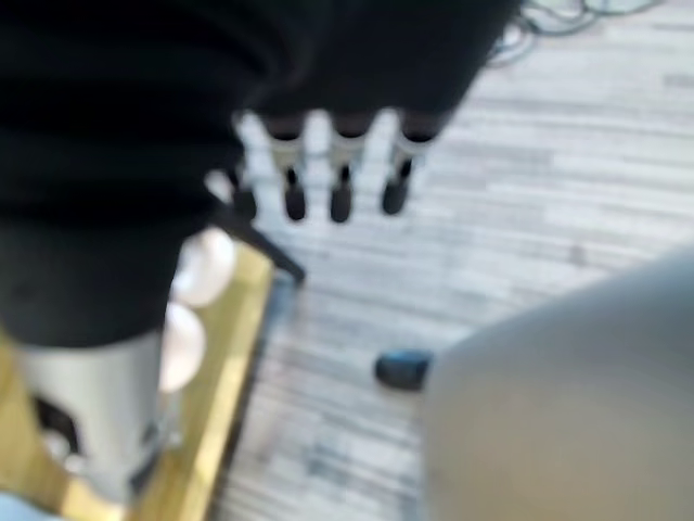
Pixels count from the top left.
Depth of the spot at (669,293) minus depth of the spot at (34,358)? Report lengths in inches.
about 2.7 inches
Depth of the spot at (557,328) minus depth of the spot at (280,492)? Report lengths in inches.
about -17.6 inches
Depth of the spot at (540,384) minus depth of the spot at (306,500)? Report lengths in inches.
about -17.4 inches
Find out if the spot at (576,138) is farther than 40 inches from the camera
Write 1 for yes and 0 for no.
0
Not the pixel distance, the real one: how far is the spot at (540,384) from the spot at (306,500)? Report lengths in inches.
about 22.8 inches
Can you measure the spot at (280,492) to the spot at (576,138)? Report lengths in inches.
about 33.8 inches
